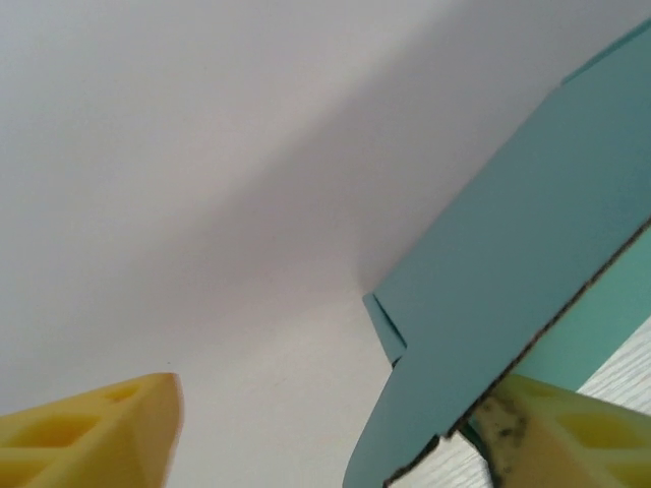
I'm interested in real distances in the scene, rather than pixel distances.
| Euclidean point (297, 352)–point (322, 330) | 19 millimetres. |
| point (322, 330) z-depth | 218 millimetres. |
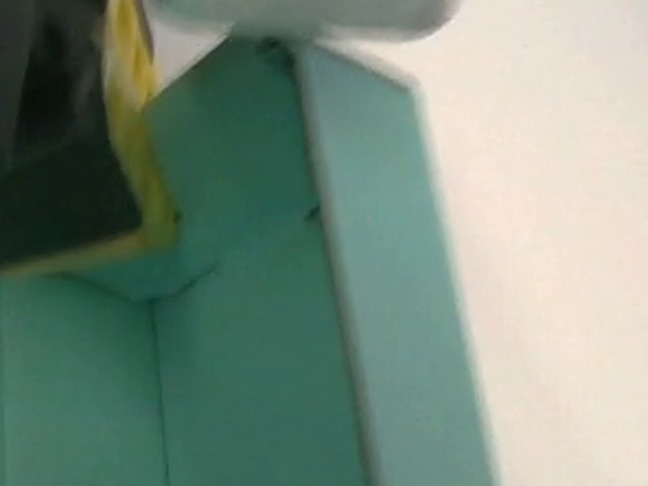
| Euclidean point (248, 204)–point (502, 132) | 203 millimetres. |
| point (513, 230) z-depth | 346 millimetres. |
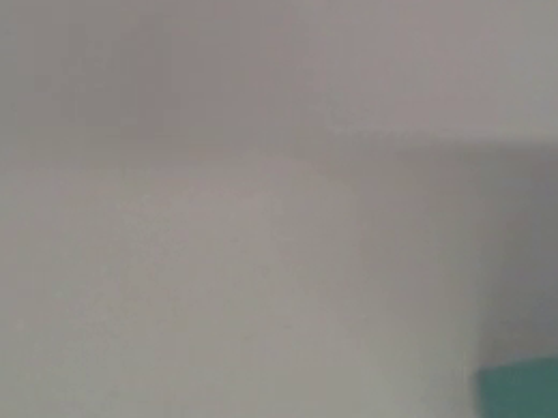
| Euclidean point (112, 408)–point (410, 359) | 96 millimetres. |
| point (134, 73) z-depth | 292 millimetres. |
